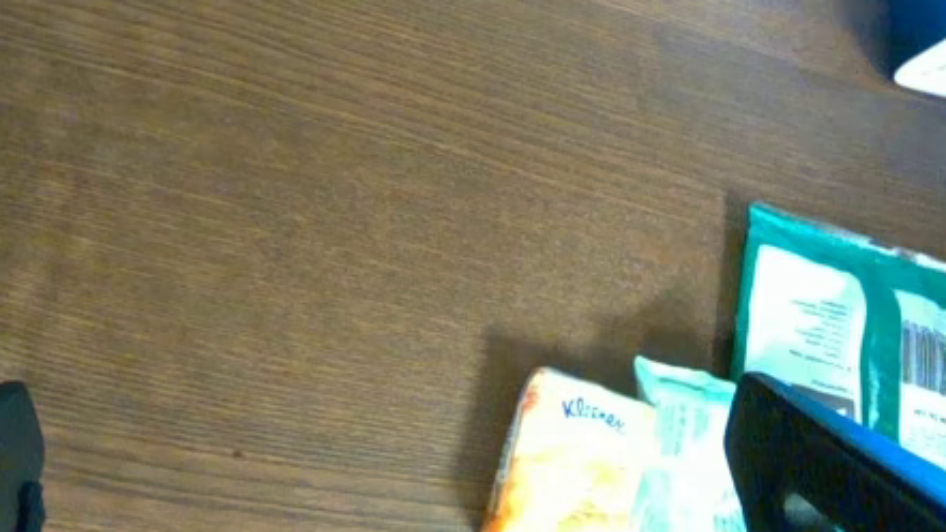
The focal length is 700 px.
Operator: Hit the barcode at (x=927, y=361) sideways toward the farthest side edge of the frame. Which way is that, left or right?
Robot: Left
Operator: To close the horizontal gap between the barcode and the gripper by moving only the gripper, should it be shifted right or left?
Robot: Right
